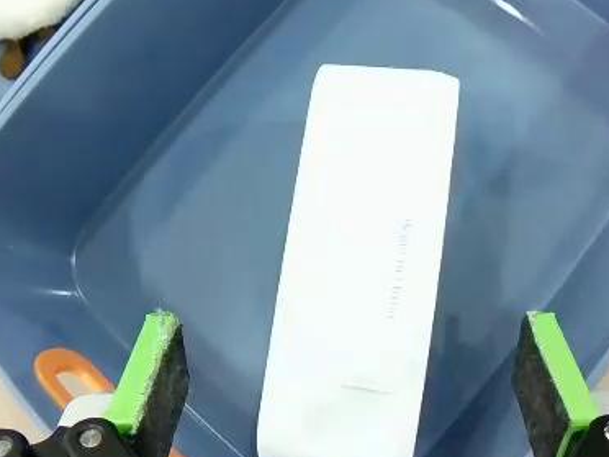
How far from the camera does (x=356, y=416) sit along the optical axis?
0.559 feet

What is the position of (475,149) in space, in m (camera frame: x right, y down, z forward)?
(0.076, -0.034, 0.255)

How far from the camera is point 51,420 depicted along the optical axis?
0.174m

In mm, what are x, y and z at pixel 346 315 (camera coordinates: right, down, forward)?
(12, 26, 177)

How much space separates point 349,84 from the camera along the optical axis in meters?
0.186

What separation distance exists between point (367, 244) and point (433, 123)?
0.142 feet

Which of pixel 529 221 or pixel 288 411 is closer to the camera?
pixel 288 411

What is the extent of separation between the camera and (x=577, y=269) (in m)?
0.237

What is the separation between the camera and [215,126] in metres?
0.274

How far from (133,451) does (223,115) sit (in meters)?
0.201

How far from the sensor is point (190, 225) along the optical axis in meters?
0.269

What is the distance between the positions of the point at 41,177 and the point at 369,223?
0.136 meters

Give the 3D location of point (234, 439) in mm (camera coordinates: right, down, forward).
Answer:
(-31, 94, 251)

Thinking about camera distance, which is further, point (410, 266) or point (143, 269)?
point (143, 269)

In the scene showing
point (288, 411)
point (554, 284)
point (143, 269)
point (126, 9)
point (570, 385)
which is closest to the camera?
point (570, 385)

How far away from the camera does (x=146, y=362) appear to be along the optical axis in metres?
0.121

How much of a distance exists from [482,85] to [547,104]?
0.105 feet

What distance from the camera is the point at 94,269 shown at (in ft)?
0.894

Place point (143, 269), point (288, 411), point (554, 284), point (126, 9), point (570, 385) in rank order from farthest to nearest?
point (143, 269) > point (554, 284) > point (126, 9) > point (288, 411) > point (570, 385)

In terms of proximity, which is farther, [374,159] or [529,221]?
[529,221]

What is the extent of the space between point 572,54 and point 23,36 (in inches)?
10.83

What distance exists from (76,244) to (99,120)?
0.238ft

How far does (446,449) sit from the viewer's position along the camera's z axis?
0.757ft
